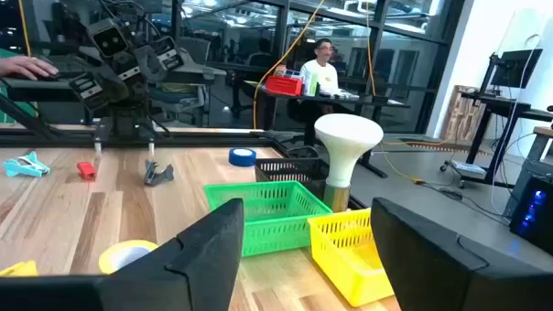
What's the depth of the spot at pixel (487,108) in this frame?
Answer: 327.3 centimeters
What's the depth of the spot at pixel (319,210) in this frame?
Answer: 40.9 centimeters
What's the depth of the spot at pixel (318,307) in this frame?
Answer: 31.2 centimeters
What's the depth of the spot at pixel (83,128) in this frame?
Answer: 73.9 centimeters
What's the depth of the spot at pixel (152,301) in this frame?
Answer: 4.6 centimeters
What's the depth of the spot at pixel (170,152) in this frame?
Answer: 69.3 centimeters
